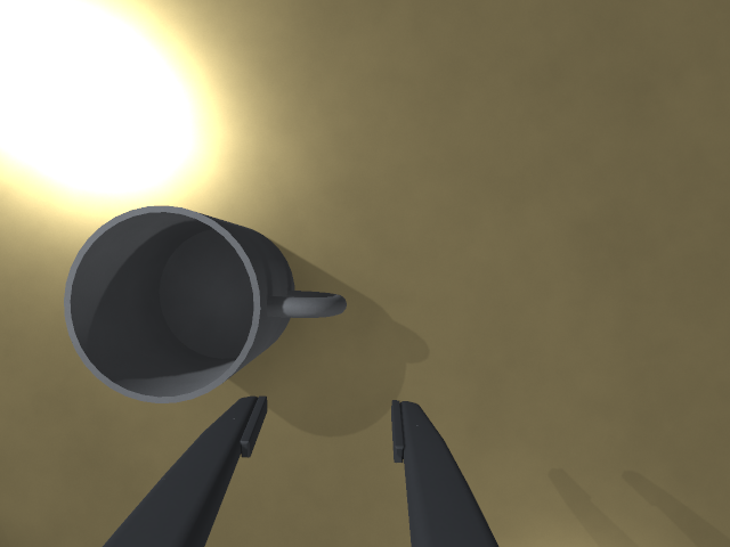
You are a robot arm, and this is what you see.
Question: Work out how far the mug at x=179, y=302 is from the camera's viewpoint. (Unit: inches)
Answer: 11.2 inches

Question: Tell me the distance from the viewpoint to the point at x=62, y=497. (Unit: inches)
Answer: 11.5 inches

Question: Which of the point at x=269, y=298 and the point at x=679, y=323 is at the front, depth-wise?
Answer: the point at x=269, y=298

